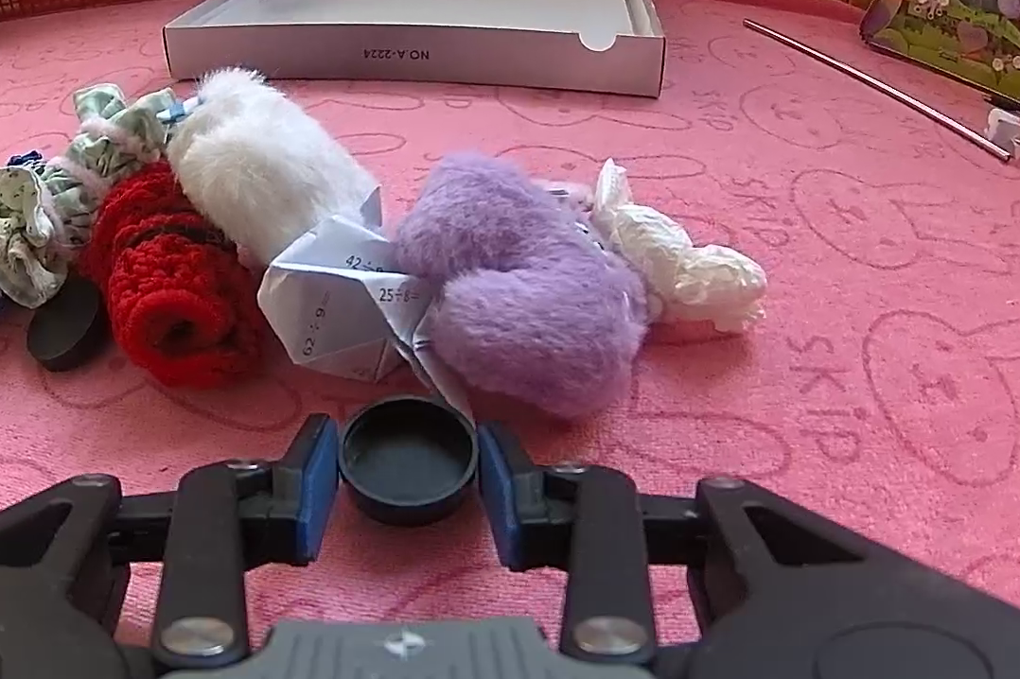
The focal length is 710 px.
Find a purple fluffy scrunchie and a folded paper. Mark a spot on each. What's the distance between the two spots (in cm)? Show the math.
Purple fluffy scrunchie: at (518, 278), depth ≈ 17.8 cm
Folded paper: at (340, 306), depth ≈ 17.9 cm
Gap across the image ≈ 4.6 cm
Depth gap = 17.9 - 17.8 = 0.1 cm
Straight-line distance = sqrt(gap across the image^2 + depth gap^2) = sqrt(4.6^2 + 0.1^2) = 4.6 cm
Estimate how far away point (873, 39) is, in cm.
44.0
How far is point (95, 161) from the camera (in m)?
0.22
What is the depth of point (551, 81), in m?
0.37
